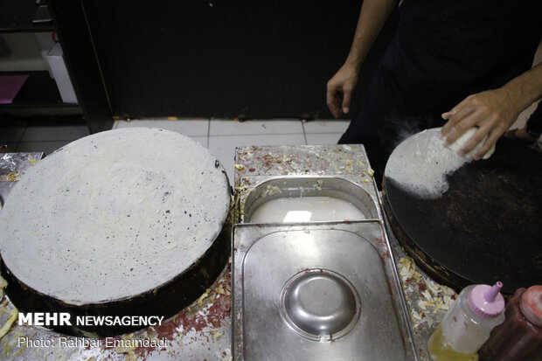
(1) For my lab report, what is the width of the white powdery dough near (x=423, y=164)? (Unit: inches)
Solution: 7 in
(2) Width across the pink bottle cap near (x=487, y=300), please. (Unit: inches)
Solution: 2 in
